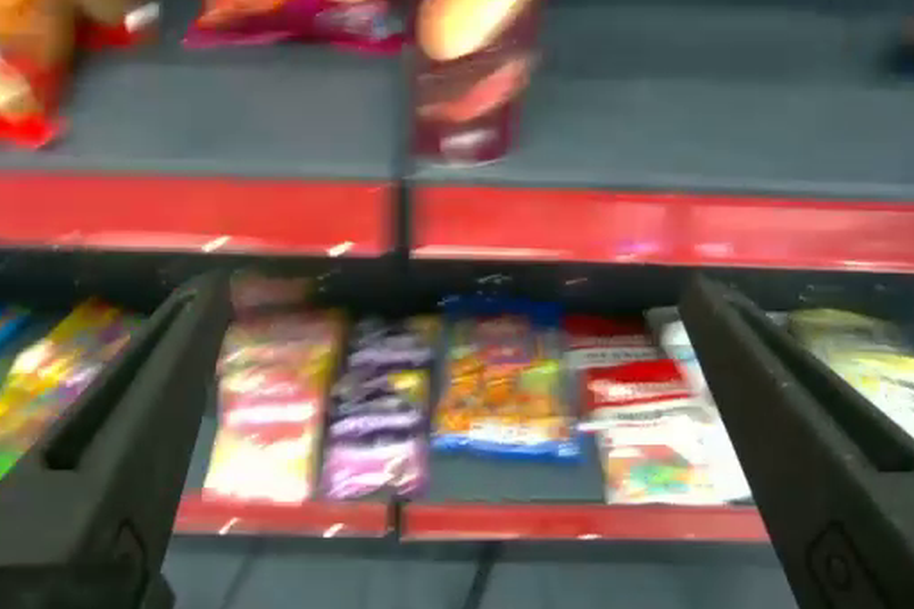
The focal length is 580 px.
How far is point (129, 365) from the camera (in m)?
0.095
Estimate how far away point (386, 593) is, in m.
0.936
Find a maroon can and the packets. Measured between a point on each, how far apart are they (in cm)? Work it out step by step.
Maroon can: at (473, 68), depth ≈ 29.6 cm
Packets: at (379, 408), depth ≈ 68.5 cm
Gap in the image plane ≈ 24.4 cm
Depth gap = 68.5 − 29.6 = 38.9 cm
Straight-line distance = √(gap in the image plane² + depth gap²) = √(24.4² + 38.9²) = 45.9 cm
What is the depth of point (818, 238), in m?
0.332
